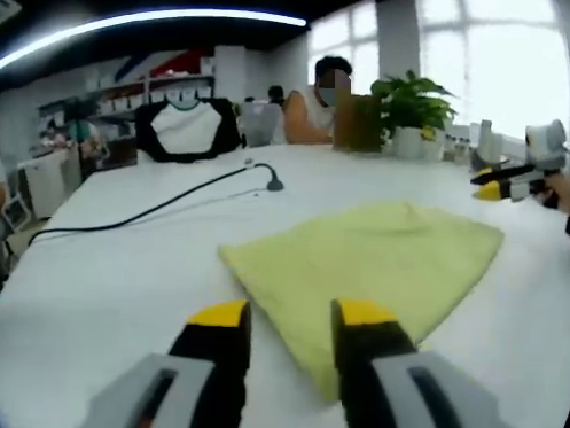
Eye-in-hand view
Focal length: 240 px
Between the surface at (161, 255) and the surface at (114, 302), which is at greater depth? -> The surface at (161, 255)
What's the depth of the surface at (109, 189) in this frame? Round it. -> 53 centimetres
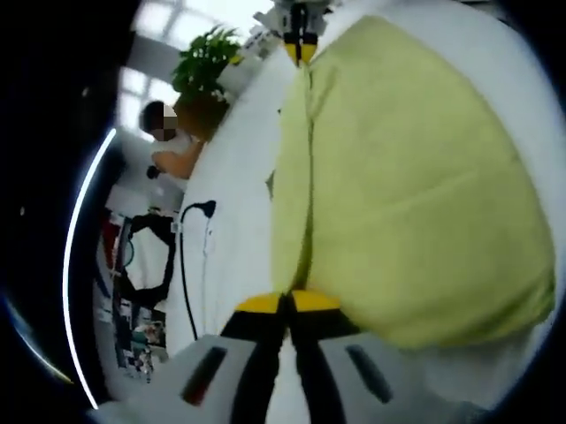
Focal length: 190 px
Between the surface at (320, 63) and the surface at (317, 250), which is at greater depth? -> The surface at (320, 63)
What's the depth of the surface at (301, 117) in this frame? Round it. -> 19 centimetres
